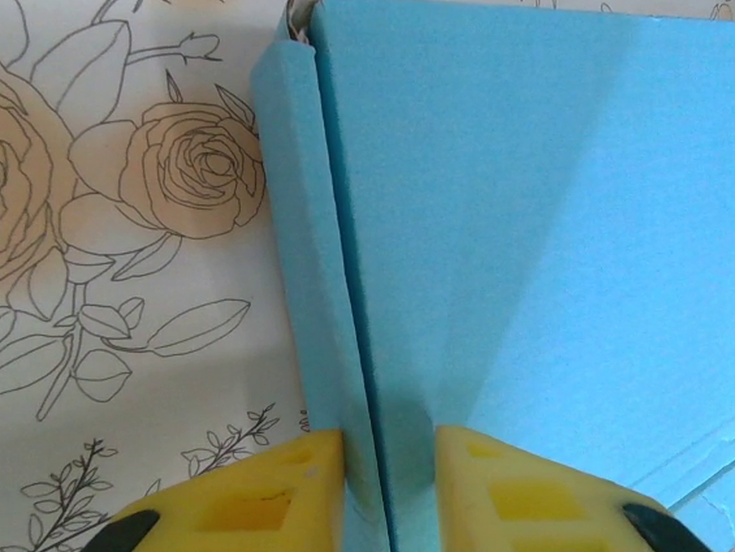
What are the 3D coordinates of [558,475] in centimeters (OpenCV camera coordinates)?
(2.7, 2.8, 7.1)

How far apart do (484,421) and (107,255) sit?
0.079 meters

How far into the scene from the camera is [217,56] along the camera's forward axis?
0.097m

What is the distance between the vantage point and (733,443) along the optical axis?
15.4 cm

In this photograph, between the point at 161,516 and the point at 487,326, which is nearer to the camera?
the point at 161,516

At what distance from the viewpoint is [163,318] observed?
0.321 feet

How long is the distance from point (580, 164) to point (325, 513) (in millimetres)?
88

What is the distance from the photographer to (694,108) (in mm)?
132

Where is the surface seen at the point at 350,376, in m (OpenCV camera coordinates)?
(-0.003, 0.018, 0.089)

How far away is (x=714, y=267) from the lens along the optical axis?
141mm

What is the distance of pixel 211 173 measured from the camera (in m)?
0.099

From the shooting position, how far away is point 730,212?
0.144 meters

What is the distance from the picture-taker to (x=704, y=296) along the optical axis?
0.458 feet

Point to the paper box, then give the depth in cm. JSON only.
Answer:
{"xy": [545, 215], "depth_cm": 10.7}

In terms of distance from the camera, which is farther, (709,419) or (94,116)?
(709,419)

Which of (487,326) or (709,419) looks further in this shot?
(709,419)

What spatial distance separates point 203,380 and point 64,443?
2.6cm

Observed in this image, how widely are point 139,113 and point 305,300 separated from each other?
0.045 meters
